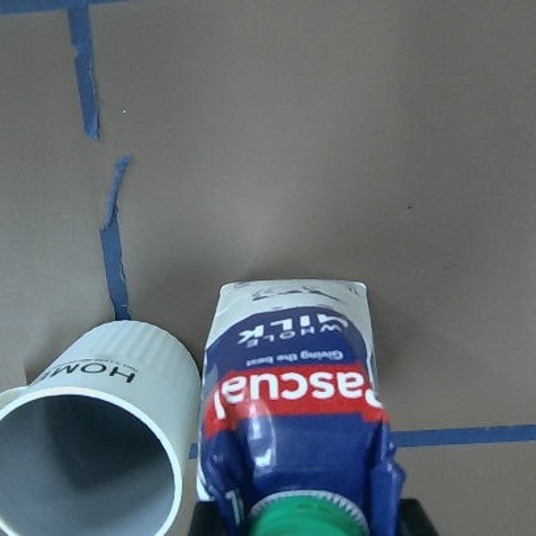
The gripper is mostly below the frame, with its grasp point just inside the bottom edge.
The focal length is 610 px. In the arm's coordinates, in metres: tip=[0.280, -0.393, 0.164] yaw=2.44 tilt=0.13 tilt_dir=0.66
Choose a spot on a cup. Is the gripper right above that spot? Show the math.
Cup: pixel (72, 458)
Spot straight below the gripper: (291, 346)
Error right in the image ≈ -0.112 m
Error up in the image ≈ -0.047 m
Image right, in the arm's axes = (cos(yaw), sin(yaw)) = (cos(2.44), sin(2.44)) = (-0.764, 0.645)
Image up, in the arm's axes = (-sin(yaw), cos(yaw)) = (-0.645, -0.764)
Move = error right * image right + error up * image up = -0.112 * (-0.764, 0.645) + (-0.047) * (-0.645, -0.764) = (0.116, -0.036) m
Target = tip + move = (0.280, -0.393) + (0.116, -0.036) = (0.396, -0.429) m
Distance to move = sqrt(0.116^2 + (-0.036)^2) = 0.121 m
Lined up (within 0.02 m)? 0.121 >= 0.02, so no
